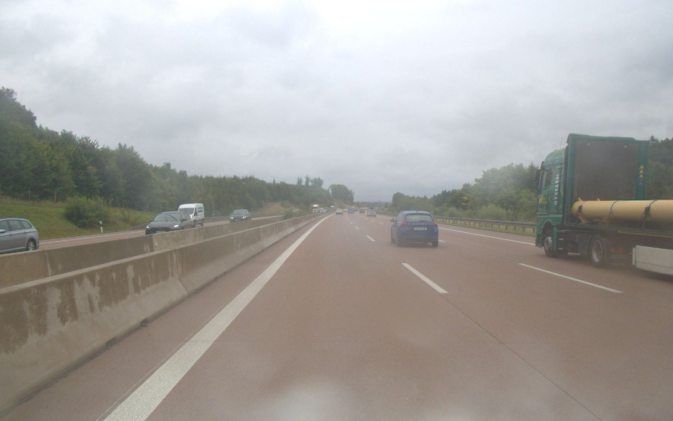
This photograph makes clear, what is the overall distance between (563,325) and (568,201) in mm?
11427

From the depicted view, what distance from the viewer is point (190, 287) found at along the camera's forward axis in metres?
10.3

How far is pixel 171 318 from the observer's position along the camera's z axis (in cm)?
828

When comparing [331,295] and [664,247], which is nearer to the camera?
[331,295]

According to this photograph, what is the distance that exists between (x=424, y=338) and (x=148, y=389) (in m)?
3.38

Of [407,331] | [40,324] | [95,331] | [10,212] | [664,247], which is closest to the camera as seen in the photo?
[40,324]

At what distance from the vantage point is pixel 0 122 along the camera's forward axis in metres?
62.4

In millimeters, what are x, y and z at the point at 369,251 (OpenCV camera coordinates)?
(1210, 1457, 21729)

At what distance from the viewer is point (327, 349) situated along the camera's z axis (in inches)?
260

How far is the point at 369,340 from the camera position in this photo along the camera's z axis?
22.9ft

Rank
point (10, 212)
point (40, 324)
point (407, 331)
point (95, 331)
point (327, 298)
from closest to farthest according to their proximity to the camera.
1. point (40, 324)
2. point (95, 331)
3. point (407, 331)
4. point (327, 298)
5. point (10, 212)

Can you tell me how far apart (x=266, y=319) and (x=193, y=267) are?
3.26m

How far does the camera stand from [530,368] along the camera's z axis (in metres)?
5.71

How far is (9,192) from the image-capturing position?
6469 cm

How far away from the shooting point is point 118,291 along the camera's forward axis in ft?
23.6

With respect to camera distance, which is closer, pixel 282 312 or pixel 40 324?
pixel 40 324

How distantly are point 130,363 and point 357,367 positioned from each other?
7.47 ft

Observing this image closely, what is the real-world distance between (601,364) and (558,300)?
4.47m

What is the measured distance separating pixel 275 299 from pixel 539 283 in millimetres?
5979

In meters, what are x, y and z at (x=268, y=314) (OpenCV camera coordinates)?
(-0.99, 1.45, 8.63)

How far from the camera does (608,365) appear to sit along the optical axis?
588cm

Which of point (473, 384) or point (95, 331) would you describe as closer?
point (473, 384)

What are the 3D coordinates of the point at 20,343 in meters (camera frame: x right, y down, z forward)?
(-2.62, 1.05, 4.92)
